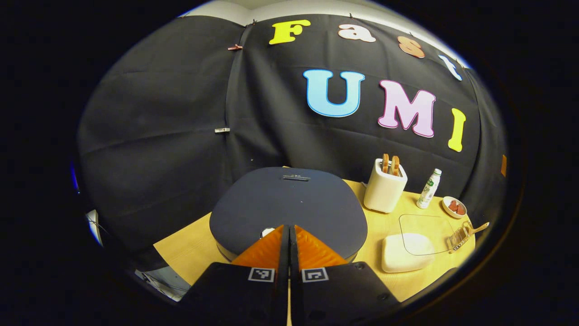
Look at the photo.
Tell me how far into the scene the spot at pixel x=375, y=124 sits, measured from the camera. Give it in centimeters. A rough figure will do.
63 centimeters.

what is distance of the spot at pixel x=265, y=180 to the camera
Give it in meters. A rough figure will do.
0.28 meters.

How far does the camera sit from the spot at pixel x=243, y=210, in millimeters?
198 millimeters.

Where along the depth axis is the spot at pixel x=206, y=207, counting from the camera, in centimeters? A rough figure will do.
85 centimeters.

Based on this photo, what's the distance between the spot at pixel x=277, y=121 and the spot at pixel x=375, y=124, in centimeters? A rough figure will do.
55 centimeters.

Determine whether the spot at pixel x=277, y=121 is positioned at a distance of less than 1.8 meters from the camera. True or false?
True.

